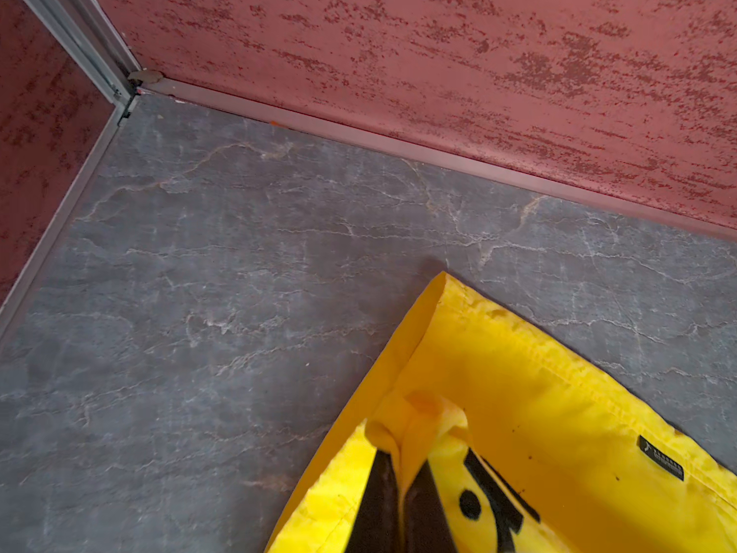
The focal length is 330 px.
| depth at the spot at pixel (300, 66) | 33.1 cm. |
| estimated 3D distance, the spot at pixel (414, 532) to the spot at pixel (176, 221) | 33.6 cm. |
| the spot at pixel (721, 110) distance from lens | 24.5 cm. |
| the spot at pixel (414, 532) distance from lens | 6.4 cm. |
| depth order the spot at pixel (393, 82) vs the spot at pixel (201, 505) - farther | The spot at pixel (393, 82). |
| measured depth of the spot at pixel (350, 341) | 30.0 cm. |
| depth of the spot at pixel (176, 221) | 32.7 cm. |
